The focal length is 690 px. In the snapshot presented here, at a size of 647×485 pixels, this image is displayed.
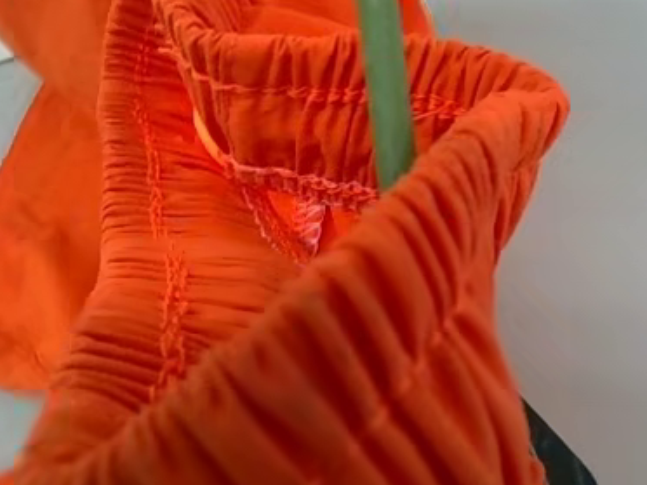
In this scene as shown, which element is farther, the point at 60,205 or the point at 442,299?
the point at 60,205

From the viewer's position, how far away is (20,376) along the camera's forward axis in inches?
11.83

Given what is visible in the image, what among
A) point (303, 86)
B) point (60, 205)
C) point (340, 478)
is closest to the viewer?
point (340, 478)

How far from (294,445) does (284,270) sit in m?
0.049

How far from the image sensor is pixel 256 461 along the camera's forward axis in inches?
3.14

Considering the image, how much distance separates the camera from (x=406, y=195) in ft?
0.325

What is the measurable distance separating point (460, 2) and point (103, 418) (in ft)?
1.212

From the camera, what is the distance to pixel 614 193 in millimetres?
331

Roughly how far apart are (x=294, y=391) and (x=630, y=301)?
10.06 inches

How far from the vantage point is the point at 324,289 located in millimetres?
88

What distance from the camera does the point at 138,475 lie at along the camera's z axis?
0.078m

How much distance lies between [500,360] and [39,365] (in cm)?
24.8

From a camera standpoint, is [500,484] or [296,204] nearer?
[500,484]

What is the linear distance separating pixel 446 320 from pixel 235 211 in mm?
54

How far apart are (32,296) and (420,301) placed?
0.262 meters

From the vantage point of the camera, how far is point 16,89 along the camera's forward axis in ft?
1.320

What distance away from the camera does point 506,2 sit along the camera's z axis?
41.4 centimetres

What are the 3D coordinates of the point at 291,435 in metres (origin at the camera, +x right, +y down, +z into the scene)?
(-0.004, 0.024, 0.083)

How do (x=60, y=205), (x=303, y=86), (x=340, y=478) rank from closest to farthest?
(x=340, y=478) → (x=303, y=86) → (x=60, y=205)

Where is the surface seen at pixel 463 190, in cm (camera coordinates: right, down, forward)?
(2.1, -0.8, 10.3)

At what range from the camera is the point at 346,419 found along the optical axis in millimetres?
86

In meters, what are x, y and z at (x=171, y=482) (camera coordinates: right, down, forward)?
(-0.018, 0.028, 0.078)

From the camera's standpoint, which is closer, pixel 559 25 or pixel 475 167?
pixel 475 167
